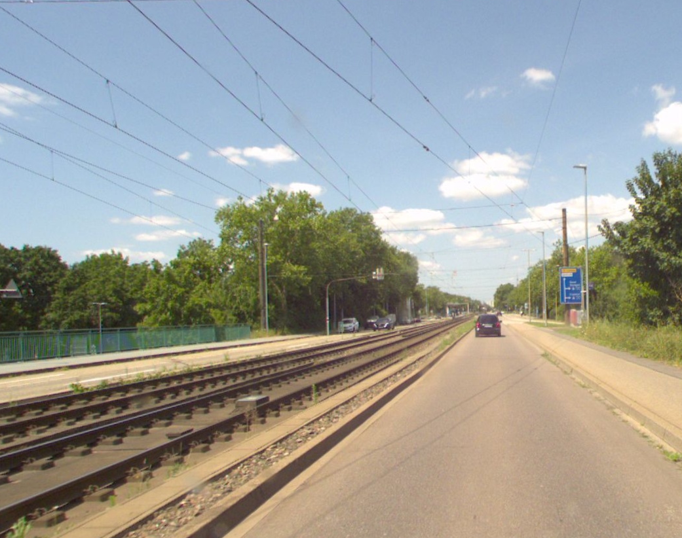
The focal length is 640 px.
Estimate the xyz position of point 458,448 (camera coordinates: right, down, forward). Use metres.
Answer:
(1.36, 2.05, 7.11)

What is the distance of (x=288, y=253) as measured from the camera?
6770cm

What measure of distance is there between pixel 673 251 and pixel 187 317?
128ft

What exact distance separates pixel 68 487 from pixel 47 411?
7731 millimetres

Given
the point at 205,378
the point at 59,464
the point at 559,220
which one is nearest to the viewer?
the point at 59,464

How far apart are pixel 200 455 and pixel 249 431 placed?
600 mm

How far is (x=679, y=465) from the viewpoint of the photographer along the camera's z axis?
18.4 feet

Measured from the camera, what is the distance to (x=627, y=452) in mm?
6451

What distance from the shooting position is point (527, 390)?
12.4 meters

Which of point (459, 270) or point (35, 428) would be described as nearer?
point (35, 428)

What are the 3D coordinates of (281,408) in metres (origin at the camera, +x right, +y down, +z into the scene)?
(-0.92, 2.35, 11.14)

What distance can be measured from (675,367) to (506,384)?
12.8 ft

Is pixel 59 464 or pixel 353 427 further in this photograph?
pixel 353 427

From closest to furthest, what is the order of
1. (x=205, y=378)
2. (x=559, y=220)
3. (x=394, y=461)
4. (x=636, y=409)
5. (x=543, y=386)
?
(x=394, y=461)
(x=636, y=409)
(x=543, y=386)
(x=205, y=378)
(x=559, y=220)

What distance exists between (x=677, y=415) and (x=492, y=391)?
5213 millimetres

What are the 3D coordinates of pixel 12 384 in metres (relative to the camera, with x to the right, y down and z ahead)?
(-9.45, 3.49, 21.44)

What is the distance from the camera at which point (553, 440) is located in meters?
7.22

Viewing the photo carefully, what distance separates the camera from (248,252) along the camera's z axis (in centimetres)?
6613

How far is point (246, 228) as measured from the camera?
68.1 metres

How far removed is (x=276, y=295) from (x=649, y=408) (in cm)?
6060

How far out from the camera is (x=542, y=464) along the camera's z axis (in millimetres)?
6111

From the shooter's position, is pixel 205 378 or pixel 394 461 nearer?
pixel 394 461

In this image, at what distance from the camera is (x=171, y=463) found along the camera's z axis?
7300mm
